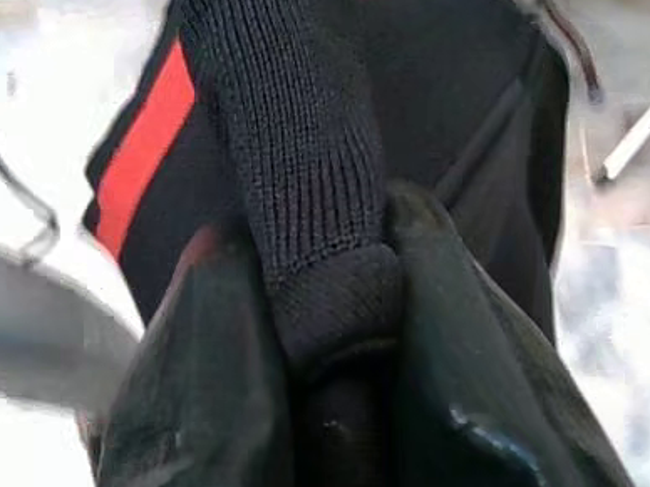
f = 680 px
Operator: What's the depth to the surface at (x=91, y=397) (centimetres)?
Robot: 44.5
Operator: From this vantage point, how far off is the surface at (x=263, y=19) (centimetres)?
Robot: 7.8
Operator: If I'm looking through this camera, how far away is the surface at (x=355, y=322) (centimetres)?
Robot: 6.5
